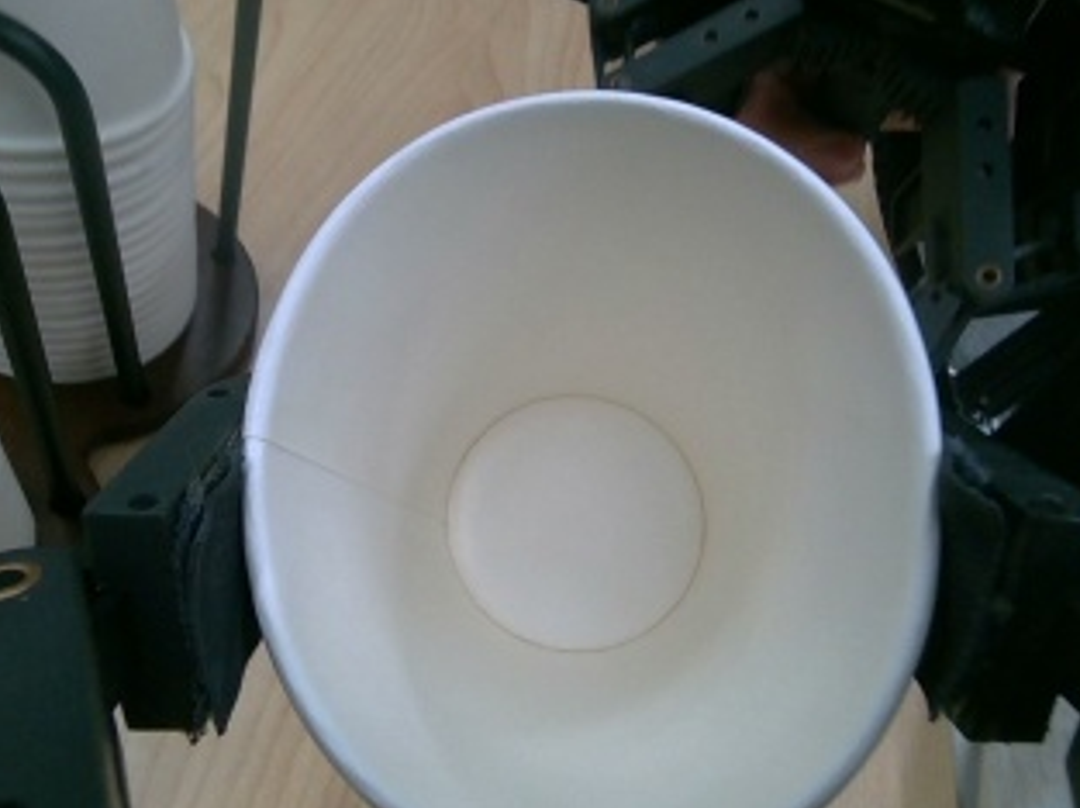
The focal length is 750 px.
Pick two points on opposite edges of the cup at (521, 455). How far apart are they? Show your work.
Real size ≈ 7.4 cm
Edge pixels: (246, 455), (936, 455)
Size in the image = 936 − 246 = 690 px
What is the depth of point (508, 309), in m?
0.107
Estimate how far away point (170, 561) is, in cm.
6.7
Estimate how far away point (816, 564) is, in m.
0.089
